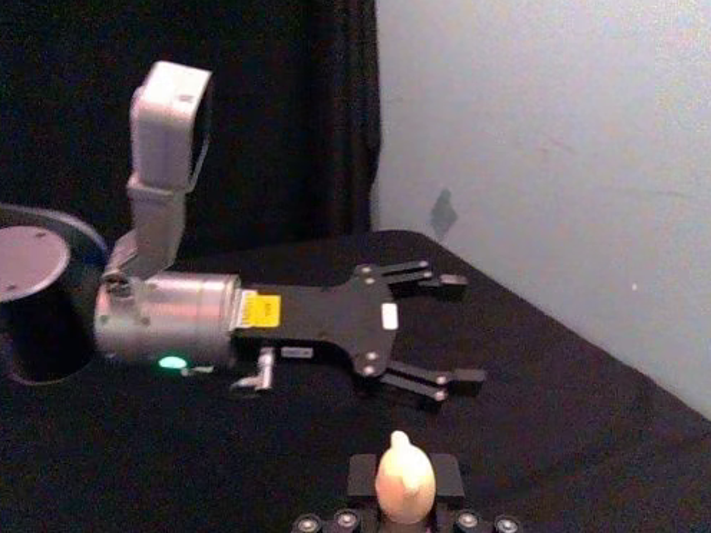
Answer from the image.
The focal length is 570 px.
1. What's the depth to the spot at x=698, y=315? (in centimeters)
I'd say 45.6 centimeters.
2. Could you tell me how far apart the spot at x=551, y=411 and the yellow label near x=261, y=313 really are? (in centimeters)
About 27.3 centimeters apart.
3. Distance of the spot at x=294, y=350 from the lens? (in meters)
Its depth is about 0.335 meters.
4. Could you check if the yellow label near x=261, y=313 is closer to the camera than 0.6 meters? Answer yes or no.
Yes.
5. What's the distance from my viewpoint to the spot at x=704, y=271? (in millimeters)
It's 447 millimeters away.
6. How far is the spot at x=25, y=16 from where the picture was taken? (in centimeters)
Somewhere near 75.1 centimeters.
